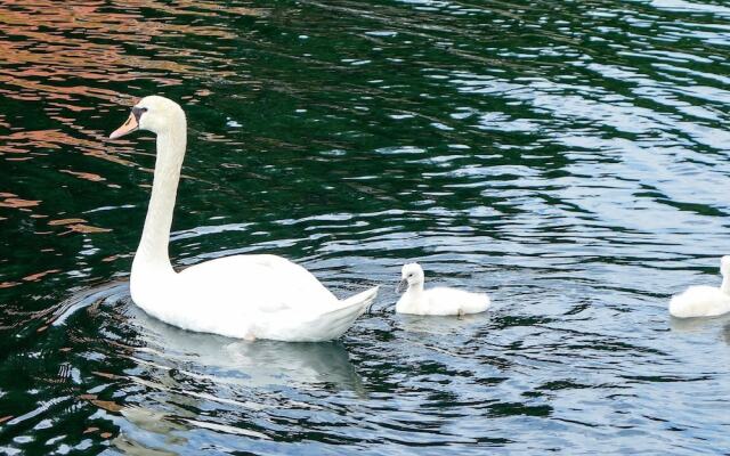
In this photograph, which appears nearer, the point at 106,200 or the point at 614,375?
the point at 614,375

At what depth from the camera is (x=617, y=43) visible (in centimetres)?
2223

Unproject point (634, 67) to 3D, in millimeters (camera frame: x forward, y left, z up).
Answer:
(20828, -3784, 2248)

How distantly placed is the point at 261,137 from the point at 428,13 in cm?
764

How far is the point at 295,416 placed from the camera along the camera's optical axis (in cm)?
963

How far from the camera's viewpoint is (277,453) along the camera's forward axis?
908 cm

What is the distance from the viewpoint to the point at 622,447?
9141 mm

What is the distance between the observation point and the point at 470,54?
2162cm

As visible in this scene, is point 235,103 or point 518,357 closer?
point 518,357

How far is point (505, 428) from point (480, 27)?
14585mm

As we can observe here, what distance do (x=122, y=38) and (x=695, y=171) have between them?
990 centimetres

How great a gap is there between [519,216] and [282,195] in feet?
8.11

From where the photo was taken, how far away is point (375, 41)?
2244 cm

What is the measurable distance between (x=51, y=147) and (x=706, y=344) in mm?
8473

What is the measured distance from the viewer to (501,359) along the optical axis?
10.5 metres

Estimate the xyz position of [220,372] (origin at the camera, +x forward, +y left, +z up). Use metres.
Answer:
(10.47, 1.02, -1.02)

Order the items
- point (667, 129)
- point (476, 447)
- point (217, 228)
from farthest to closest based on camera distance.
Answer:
1. point (667, 129)
2. point (217, 228)
3. point (476, 447)

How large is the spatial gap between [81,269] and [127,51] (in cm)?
930

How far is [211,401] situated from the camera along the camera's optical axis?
9.87m

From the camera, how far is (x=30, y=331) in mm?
11312

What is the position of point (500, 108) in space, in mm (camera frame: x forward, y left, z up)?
(18750, -1707, 1505)

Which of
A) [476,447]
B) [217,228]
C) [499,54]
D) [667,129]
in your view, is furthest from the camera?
[499,54]

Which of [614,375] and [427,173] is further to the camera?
[427,173]
